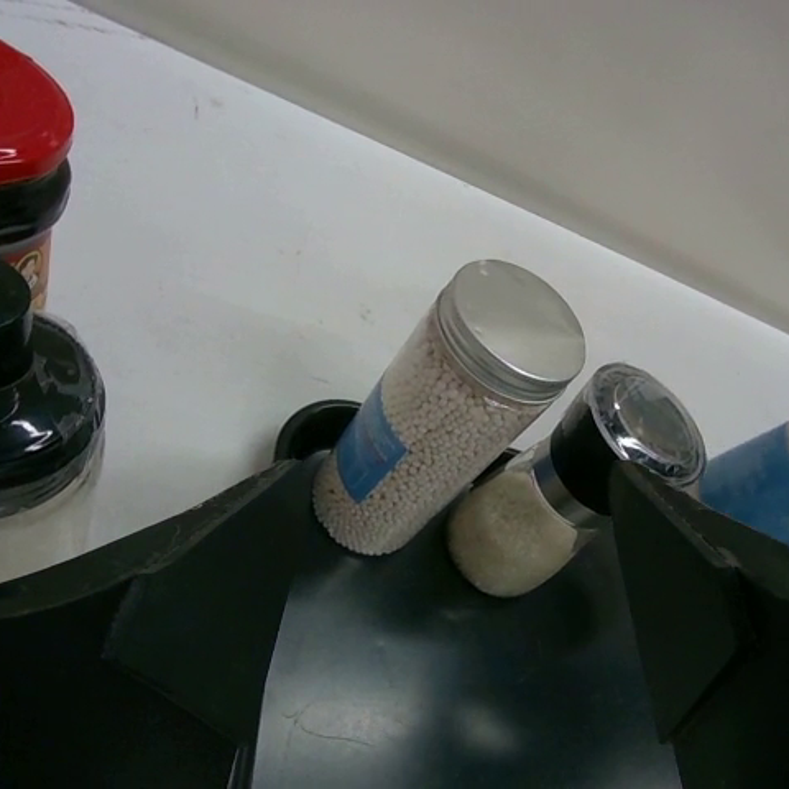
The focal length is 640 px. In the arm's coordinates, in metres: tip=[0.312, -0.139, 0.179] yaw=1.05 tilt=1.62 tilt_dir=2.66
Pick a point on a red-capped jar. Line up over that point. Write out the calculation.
Red-capped jar: at (18, 122)
Where the gripper would land: (248, 688)
Gap right in the image ~ -0.132 m
Gap up in the image ~ 0.095 m
Image right, in the arm's axes = (cos(yaw), sin(yaw)) = (cos(1.05), sin(1.05)) = (0.498, 0.867)
Image up, in the arm's axes = (-sin(yaw), cos(yaw)) = (-0.867, 0.498)
Move = gap right * image right + gap up * image up = -0.132 * (0.498, 0.867) + 0.095 * (-0.867, 0.498) = (-0.148, -0.067) m
Goal = tip + move = (0.312, -0.139) + (-0.148, -0.067) = (0.164, -0.206) m
Length of the move = sqrt((-0.148)**2 + (-0.067)**2) = 0.162 m
Lined up before moving (within 0.02 m)? 0.162 >= 0.02, so no
